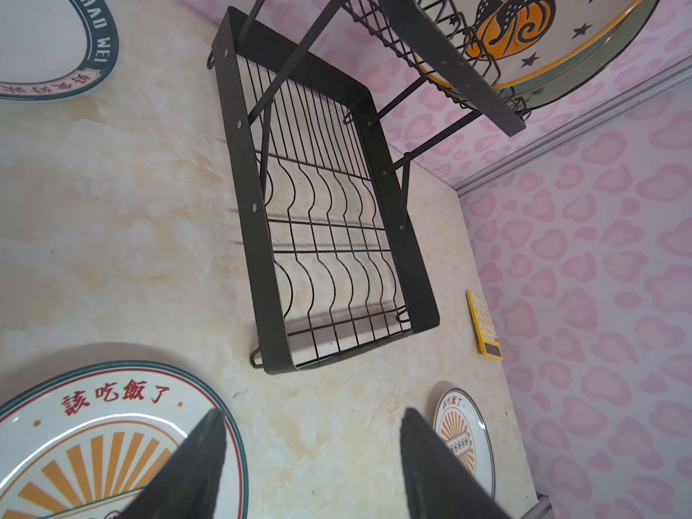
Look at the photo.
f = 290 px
Give the vertical distance between the gripper's pointing direction and the white teal-rimmed plate near [63, 455] in the hand-mounted camera view. Use meters. Count up as positive.

-0.112

Is the gripper going to be short of the white teal-rimmed plate near [63, 455] even after moving 0.046 metres in the direction it points?

Yes.

For alignment with the white teal-rimmed plate near [63, 455], what lateral step should the arm take (meters)? Use signs: + is left.

0.167

